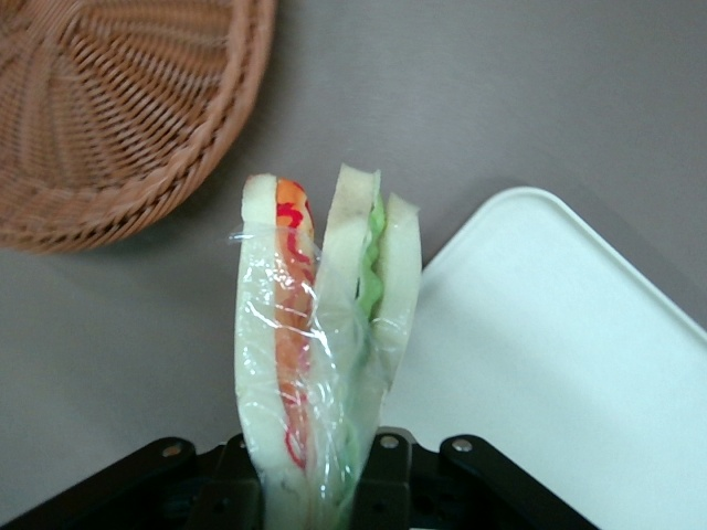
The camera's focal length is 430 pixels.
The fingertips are 6 inches off the table.
